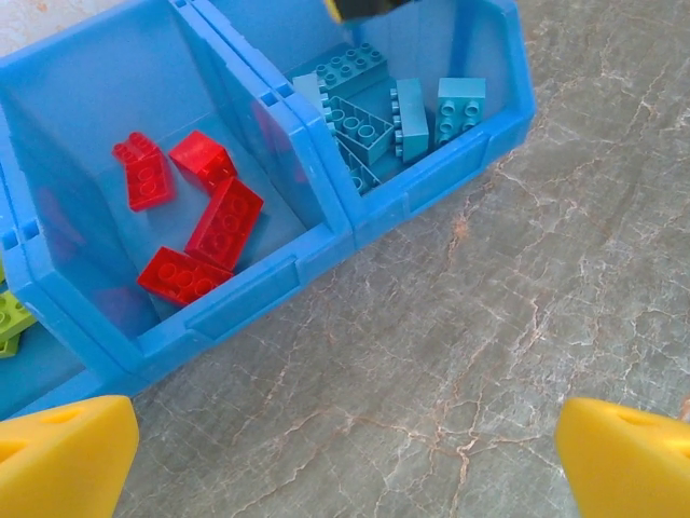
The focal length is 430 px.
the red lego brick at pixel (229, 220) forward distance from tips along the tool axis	22 centimetres
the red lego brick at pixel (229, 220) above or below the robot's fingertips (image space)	Above
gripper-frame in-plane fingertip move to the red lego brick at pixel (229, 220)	Left by 9 centimetres, then down by 4 centimetres
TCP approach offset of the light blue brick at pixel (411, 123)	27 centimetres
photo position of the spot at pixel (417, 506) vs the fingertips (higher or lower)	Lower
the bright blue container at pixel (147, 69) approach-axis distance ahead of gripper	30 centimetres
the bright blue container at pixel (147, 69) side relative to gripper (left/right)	Left
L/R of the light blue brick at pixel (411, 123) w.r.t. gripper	Right
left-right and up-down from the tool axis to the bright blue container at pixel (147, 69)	Left by 16 centimetres, then up by 6 centimetres
